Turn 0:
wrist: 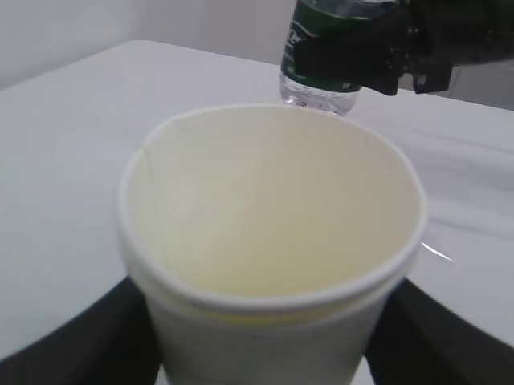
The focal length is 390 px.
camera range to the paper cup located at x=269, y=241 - 14.0 cm
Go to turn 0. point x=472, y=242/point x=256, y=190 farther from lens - point x=472, y=242
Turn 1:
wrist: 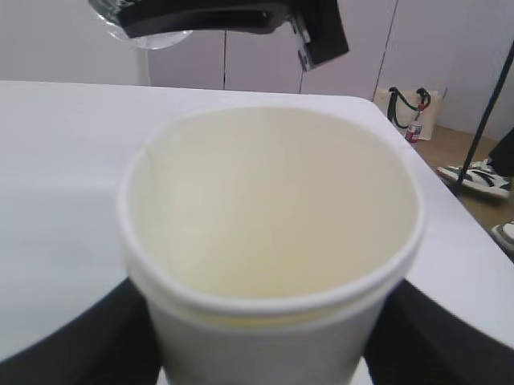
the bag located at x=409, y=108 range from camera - 219.6 cm
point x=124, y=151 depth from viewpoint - 34.5 cm
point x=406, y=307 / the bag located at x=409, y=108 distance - 229.8 cm
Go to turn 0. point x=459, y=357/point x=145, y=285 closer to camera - point x=459, y=357
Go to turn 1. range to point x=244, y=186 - 13.0 cm
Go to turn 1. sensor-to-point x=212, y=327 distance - 7.0 cm
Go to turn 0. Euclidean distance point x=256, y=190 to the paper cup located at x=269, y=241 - 2.2 cm
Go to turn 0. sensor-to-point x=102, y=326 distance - 8.0 cm
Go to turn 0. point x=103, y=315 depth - 8.4 cm
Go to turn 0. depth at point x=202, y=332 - 7.0 cm
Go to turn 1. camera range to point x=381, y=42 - 203.7 cm
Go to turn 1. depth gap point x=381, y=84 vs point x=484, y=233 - 188.1 cm
